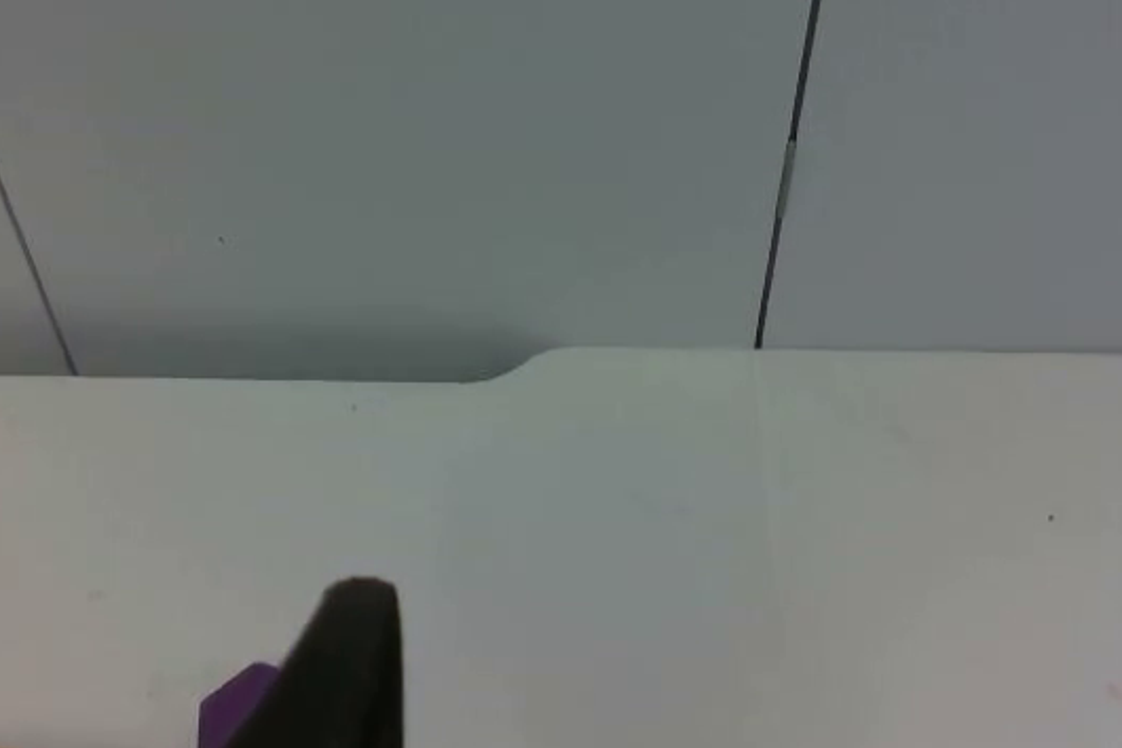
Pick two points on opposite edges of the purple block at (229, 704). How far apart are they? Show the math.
Real span ≈ 4.5 cm
Edges: (197, 743), (264, 664)
Span in pixels = √((264 - 197)² + (743 - 664)²) = 104 px
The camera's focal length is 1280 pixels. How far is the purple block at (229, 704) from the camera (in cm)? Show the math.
Depth = focal length × real span / span in pixels = 1280 × 4.5 / 104 = 55.4 cm
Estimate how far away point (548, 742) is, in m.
0.560
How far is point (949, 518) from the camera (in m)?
0.638
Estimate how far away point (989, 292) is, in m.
0.685
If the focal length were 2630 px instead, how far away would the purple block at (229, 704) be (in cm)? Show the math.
Depth = focal length × real span / span in pixels = 2630 × 4.5 / 104 = 113.8 cm
